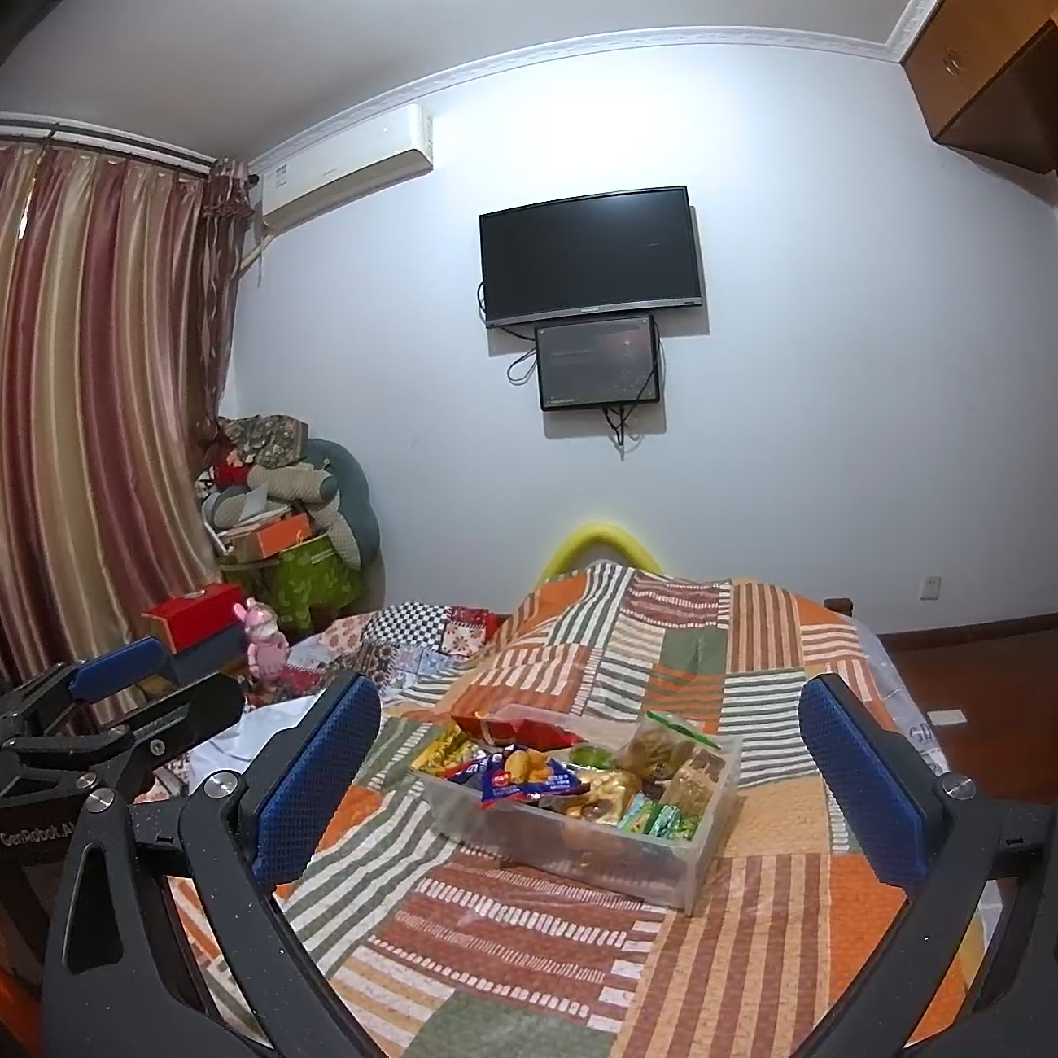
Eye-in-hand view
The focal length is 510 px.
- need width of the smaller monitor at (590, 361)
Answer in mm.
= 390
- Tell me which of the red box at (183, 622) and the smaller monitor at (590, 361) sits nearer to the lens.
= red box
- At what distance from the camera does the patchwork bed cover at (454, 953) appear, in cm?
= 26
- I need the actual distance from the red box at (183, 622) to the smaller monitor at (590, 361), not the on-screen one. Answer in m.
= 1.39
